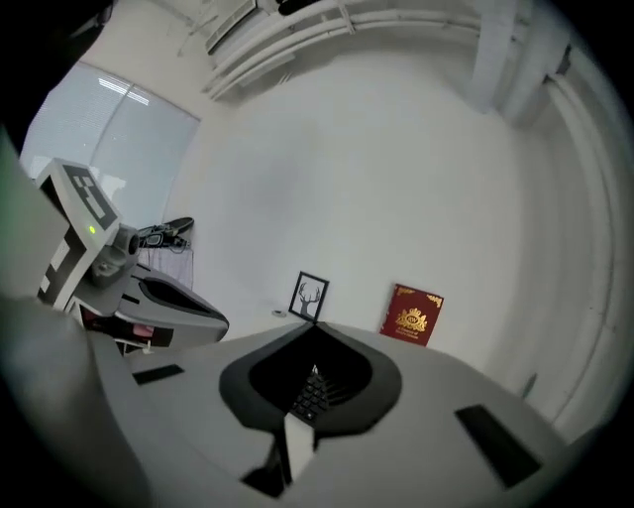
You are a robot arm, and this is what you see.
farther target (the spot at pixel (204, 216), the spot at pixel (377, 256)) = spot at pixel (204, 216)
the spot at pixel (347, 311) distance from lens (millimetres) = 601
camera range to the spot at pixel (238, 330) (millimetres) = 896
